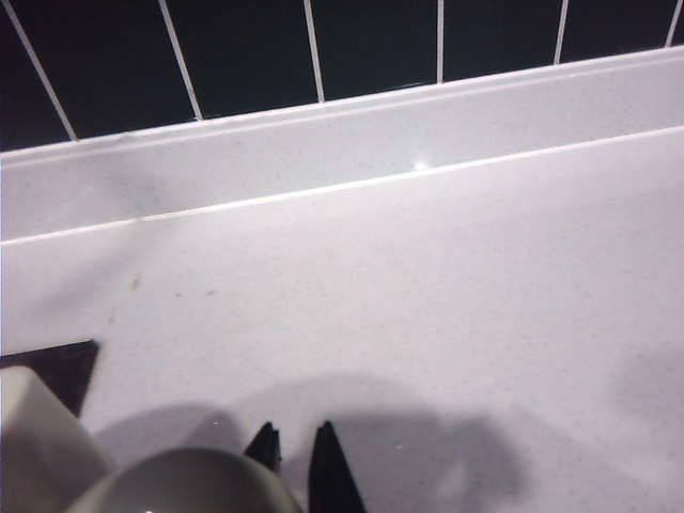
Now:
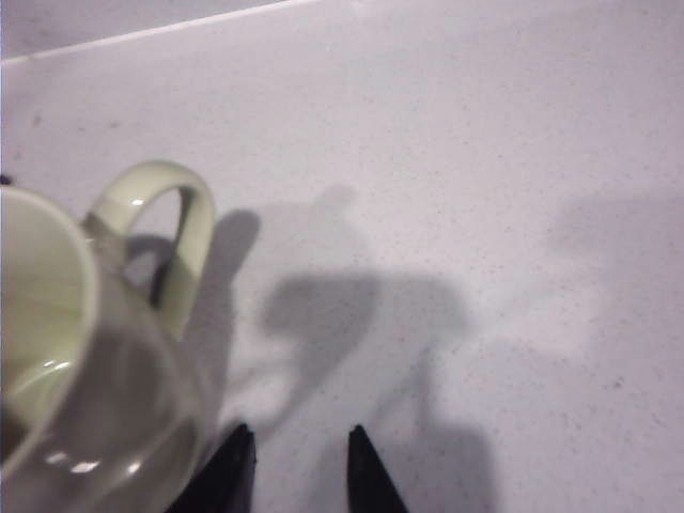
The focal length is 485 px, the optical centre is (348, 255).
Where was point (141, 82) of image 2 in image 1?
[241, 250]
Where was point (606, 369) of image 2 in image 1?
out of view
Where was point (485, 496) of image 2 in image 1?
out of view
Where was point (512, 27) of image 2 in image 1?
[626, 207]
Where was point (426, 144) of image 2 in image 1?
[550, 334]
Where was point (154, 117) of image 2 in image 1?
[251, 286]
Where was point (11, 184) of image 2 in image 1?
[98, 351]
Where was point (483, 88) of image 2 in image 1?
[606, 272]
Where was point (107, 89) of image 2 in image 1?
[208, 255]
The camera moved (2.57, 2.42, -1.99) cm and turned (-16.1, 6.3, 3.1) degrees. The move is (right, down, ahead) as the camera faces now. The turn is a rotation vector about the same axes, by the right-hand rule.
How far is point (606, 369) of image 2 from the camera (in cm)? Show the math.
In image 1: out of view, so can't triangulate
Depth ≈ 17.9 cm
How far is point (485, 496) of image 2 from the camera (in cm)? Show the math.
In image 1: out of view, so can't triangulate
Depth ≈ 15.9 cm
